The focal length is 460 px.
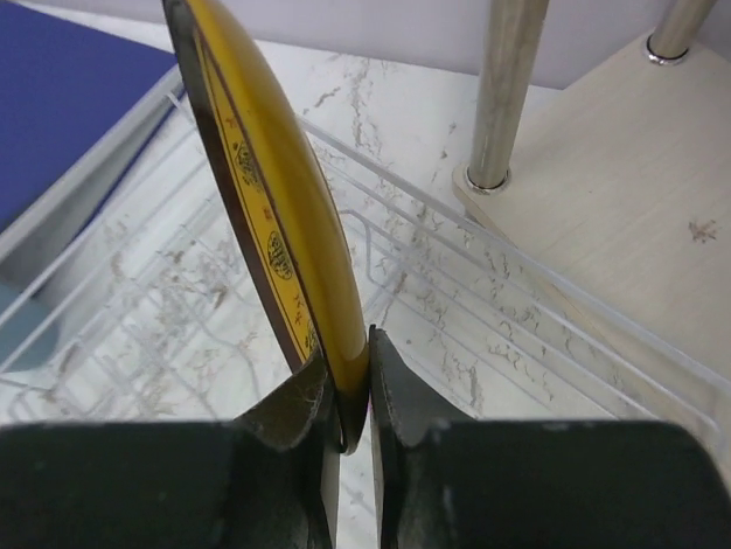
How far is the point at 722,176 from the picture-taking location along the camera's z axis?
0.28 m

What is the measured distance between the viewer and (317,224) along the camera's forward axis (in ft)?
0.30

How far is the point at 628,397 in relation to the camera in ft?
0.99

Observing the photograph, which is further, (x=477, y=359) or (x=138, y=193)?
(x=138, y=193)

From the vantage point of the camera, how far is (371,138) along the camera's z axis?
16.11 inches

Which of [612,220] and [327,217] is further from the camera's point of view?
[612,220]

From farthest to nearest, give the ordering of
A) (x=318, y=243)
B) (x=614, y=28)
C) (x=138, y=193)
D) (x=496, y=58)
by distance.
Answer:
(x=138, y=193), (x=614, y=28), (x=496, y=58), (x=318, y=243)

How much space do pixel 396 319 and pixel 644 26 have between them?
0.908ft

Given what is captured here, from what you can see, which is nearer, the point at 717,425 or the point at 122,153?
the point at 717,425

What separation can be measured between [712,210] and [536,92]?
7.26 inches

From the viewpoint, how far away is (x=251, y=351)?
1.167 feet

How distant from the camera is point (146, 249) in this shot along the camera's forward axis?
405mm

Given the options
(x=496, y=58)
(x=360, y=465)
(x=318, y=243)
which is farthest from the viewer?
(x=360, y=465)

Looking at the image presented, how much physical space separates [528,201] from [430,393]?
0.23 m

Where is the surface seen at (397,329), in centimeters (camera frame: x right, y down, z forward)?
(2.4, 4.2, 34.4)

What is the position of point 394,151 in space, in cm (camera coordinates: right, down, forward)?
(2.5, -10.8, 40.0)

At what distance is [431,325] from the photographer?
1.118 ft

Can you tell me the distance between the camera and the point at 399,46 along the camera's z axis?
1.407ft

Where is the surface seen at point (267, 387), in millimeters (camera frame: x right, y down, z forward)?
(-74, 85, 344)

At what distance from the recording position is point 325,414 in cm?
8.8

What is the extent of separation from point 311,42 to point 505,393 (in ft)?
1.26

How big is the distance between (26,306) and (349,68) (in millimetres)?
358

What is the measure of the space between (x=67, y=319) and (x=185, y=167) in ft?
0.56
